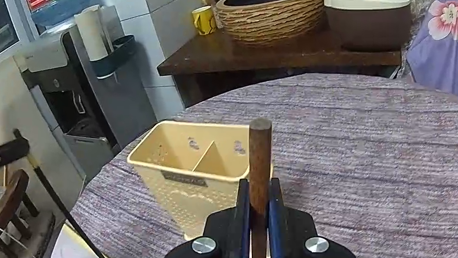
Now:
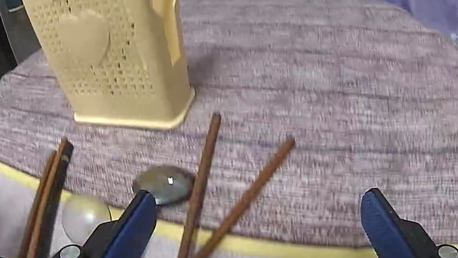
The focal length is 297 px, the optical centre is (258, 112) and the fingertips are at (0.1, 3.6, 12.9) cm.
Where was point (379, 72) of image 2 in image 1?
[441, 205]
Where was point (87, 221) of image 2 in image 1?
out of view
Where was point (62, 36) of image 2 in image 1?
[175, 200]
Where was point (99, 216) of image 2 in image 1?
out of view
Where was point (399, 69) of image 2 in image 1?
out of view
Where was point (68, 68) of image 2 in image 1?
[180, 214]
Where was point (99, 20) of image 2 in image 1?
[210, 203]
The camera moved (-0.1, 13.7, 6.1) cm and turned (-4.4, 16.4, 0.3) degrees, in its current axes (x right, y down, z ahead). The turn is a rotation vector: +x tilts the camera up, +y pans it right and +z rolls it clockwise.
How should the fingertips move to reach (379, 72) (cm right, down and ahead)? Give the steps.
Same point in image 1: (441, 205)
Lens distortion: too large to triangulate
Estimated depth ~ 31.3 cm
Right of the camera ~ 13.7 cm
Down from the camera ~ -4.5 cm
From the fingertips = (right, down, depth) - fingertips = (13.7, -4.5, 31.3) - (0.1, 3.6, 12.9) = (13.6, -8.1, 18.4) cm
If I closed now, would that point be between the fingertips? no
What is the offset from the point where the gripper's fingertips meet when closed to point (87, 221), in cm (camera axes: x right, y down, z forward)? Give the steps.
Same point in image 1: out of view, so can't triangulate
Estimated depth ~ 15.9 cm
Right of the camera ~ -11.1 cm
Down from the camera ~ 7.0 cm
From the fingertips = (right, down, depth) - fingertips = (-11.1, 7.0, 15.9) - (0.1, 3.6, 12.9) = (-11.2, 3.4, 3.0) cm
If I closed now, would that point be between the fingertips? no
